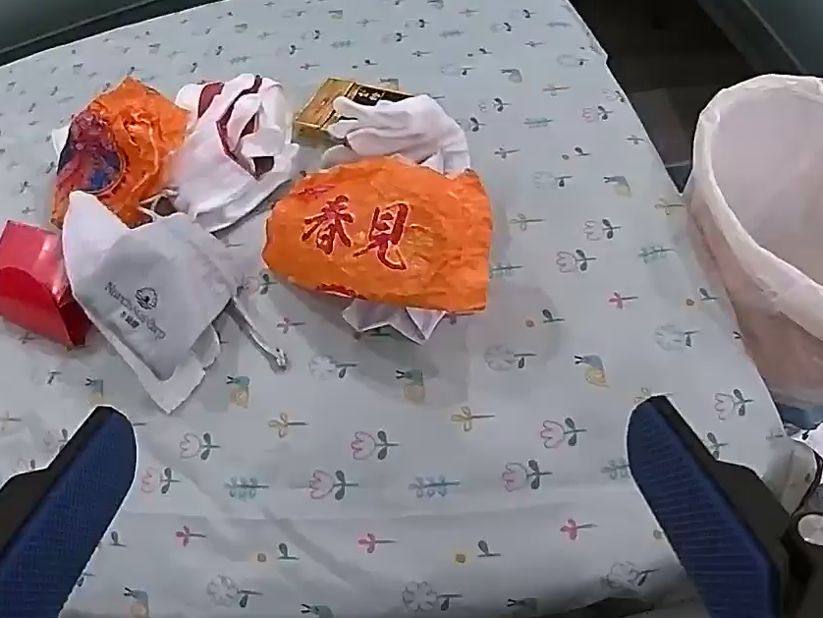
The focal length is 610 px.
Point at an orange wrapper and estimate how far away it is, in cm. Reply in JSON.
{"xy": [387, 231], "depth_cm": 30.9}
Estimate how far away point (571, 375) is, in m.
0.30
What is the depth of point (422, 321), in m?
0.32
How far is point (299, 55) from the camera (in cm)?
51.6
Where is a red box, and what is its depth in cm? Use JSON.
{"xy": [27, 288], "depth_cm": 34.5}
